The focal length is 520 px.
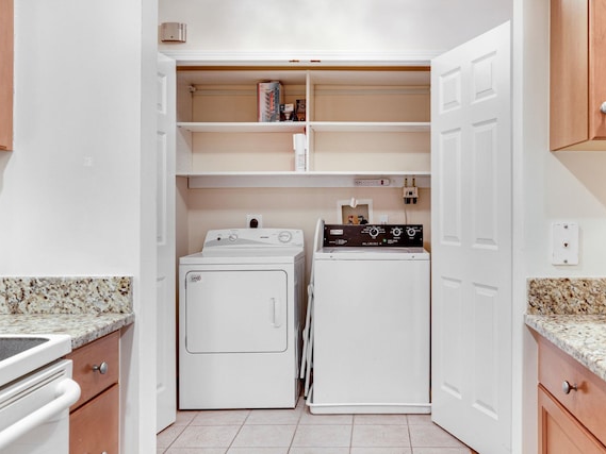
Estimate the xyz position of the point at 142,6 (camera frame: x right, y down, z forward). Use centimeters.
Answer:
(-49, -67, 159)

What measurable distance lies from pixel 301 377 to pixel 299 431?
0.48m

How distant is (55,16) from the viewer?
160cm

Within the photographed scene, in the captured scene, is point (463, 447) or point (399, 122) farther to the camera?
point (399, 122)

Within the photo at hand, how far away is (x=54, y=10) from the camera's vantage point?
1.60m

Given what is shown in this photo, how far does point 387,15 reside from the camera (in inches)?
128

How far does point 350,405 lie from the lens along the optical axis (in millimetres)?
2970

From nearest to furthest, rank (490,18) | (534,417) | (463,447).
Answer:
1. (534,417)
2. (463,447)
3. (490,18)

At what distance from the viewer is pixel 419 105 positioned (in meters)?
3.55

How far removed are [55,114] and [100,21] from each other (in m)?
0.31

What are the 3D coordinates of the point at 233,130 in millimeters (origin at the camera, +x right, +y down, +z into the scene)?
(-461, -646, 3498)

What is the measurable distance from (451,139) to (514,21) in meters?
1.08

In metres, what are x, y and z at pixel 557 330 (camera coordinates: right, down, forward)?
(0.66, 0.27, 1.37)

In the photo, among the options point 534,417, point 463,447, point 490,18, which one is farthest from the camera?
point 490,18

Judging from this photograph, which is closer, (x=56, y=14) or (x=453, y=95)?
(x=56, y=14)

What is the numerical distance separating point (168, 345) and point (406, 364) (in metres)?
1.31

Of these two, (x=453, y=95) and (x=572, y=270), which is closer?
(x=572, y=270)

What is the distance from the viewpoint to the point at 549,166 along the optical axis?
159 cm

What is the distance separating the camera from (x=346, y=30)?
327 cm

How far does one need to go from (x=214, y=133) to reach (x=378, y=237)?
1.33 metres

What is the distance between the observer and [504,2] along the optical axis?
3221 millimetres

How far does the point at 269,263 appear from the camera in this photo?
2.99 metres

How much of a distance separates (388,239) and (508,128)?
1233 mm
